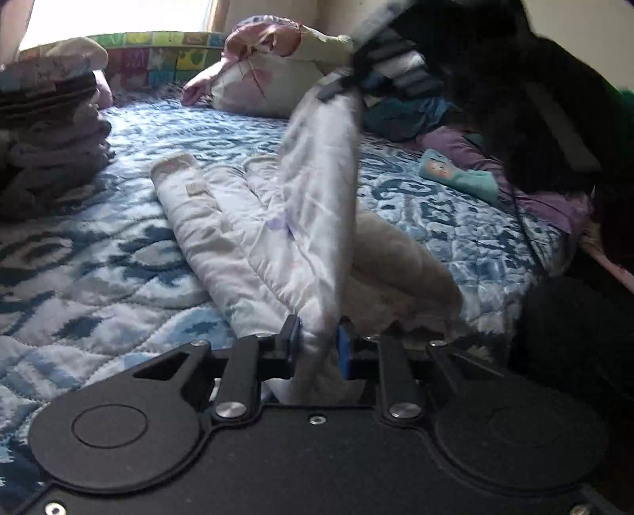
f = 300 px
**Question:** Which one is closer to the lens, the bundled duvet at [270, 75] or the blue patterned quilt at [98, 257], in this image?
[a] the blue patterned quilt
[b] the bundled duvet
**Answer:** a

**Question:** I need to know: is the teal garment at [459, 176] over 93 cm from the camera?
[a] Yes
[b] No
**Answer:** b

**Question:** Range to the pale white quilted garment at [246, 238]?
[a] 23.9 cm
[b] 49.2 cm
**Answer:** a

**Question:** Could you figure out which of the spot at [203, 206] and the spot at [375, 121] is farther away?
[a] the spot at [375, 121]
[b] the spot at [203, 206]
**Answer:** a

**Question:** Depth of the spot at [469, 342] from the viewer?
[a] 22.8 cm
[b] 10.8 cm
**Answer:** a

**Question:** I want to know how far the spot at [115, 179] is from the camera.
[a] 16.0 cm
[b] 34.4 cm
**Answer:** b

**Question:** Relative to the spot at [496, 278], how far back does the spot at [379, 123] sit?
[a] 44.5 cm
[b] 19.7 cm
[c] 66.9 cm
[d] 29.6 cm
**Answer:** c

